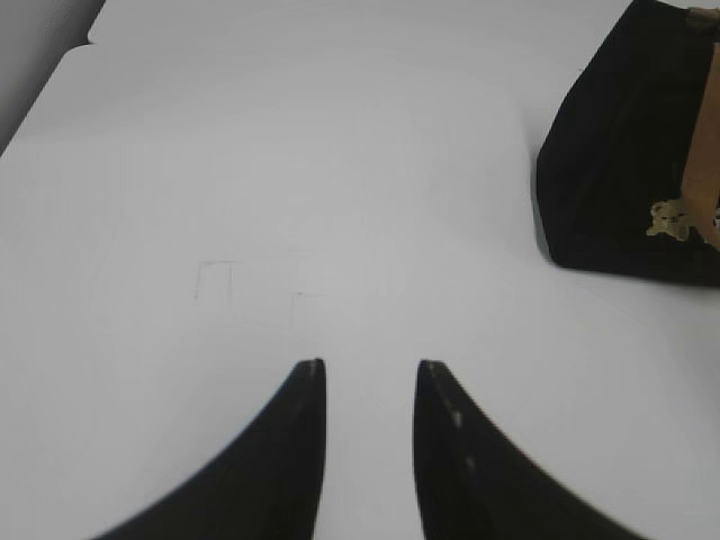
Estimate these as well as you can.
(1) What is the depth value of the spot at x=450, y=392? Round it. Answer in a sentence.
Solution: The depth is 4in.
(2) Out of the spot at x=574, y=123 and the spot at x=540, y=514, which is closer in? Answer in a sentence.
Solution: The spot at x=540, y=514 is nearer the lens.
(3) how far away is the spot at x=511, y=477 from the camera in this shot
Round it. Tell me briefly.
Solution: Roughly 3in from the viewpoint.
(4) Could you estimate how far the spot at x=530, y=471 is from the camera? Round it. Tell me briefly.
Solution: About 3in from the camera.
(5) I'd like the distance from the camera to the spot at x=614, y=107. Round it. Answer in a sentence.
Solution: The camera is 11in from the spot at x=614, y=107.
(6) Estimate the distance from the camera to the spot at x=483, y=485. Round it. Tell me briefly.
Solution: Maybe 3in.
